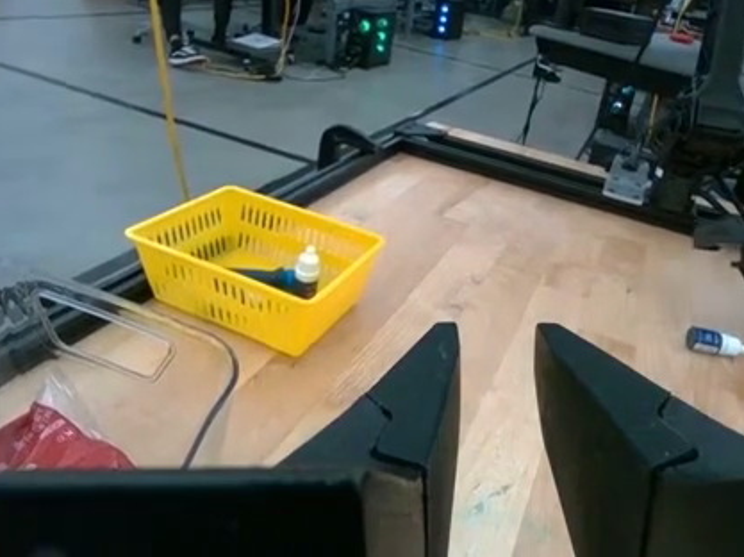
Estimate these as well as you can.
How far would my fingertips travel in a straight line to get to the white cap @ (307, 268)? Report lengths in centimetres. Digits only.
=> 33.7
Give me the side offset to the yellow basket @ (236, 229), measured from the fingertips. Report lengths in centimetres. Digits only. Count right as positive.
=> -18.6
How far away from the viewer does the yellow basket @ (236, 229) sit? Report lengths in centimetres. Digits only.
=> 48.9
